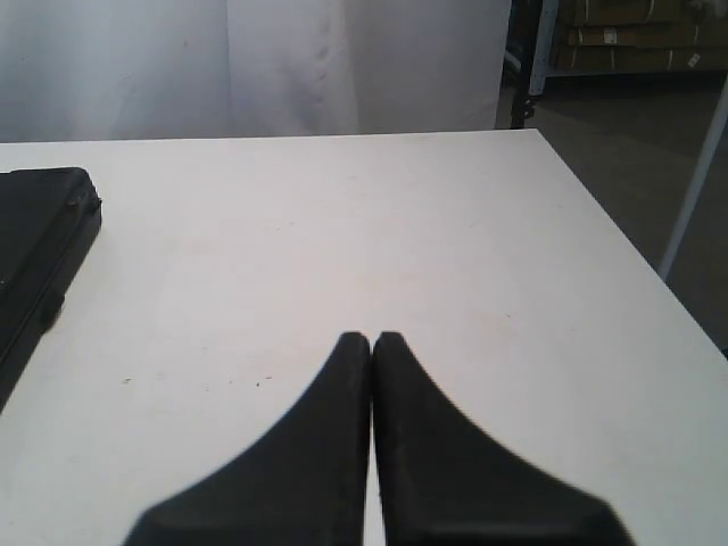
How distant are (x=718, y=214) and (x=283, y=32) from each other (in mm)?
1856

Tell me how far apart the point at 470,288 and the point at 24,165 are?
49.7 cm

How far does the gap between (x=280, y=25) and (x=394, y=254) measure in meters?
0.437

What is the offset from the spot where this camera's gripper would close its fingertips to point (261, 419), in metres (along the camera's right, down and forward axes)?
(-0.062, 0.067, 0.214)

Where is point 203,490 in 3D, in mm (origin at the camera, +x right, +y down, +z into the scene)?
(-17, 26, 61)

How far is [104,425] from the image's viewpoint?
0.331m

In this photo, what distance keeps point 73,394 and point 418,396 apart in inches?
12.96

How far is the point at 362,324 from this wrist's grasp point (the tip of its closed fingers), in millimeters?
284

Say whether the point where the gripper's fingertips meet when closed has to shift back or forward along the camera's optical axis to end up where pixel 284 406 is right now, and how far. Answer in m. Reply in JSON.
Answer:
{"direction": "forward", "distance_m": 0.222}

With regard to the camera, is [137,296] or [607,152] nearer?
[137,296]

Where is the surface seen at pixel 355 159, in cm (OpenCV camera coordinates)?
(-0.8, -10.2, 62.9)

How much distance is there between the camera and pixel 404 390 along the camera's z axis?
0.090m

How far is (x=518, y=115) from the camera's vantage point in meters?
0.948

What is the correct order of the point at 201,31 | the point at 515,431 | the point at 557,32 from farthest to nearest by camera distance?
the point at 557,32 → the point at 201,31 → the point at 515,431

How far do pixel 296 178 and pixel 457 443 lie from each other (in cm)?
53.5

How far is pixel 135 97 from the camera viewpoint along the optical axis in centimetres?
81.3

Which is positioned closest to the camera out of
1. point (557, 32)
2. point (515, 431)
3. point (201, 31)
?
point (515, 431)

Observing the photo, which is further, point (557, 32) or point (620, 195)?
point (557, 32)

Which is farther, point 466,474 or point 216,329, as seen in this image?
point 216,329

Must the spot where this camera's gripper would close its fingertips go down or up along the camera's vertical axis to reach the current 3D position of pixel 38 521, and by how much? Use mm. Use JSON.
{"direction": "down", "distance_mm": 102}

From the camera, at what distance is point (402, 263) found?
1.528ft

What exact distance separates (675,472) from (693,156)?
8.254ft

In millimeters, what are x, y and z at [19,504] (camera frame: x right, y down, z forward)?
(-176, 130, 290)

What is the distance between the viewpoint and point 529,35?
969 millimetres

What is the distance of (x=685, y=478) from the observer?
11.88 inches

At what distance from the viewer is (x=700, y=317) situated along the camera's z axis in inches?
61.11

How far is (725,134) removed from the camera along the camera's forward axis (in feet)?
2.848
